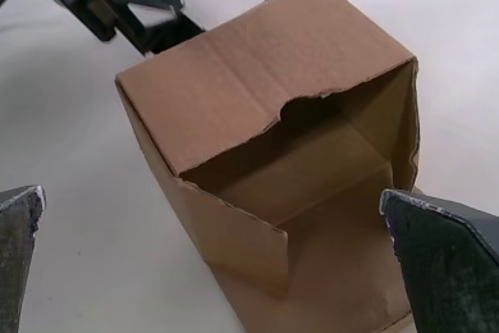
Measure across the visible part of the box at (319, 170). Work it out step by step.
Actual size: about 10.4 cm
Edge pixels: (193, 242), (416, 116)
Size in the image = sqrt((416 - 193)^2 + (242 - 116)^2) = 256 px
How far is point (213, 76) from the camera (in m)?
0.202
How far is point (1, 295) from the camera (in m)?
0.081
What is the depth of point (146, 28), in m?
0.254
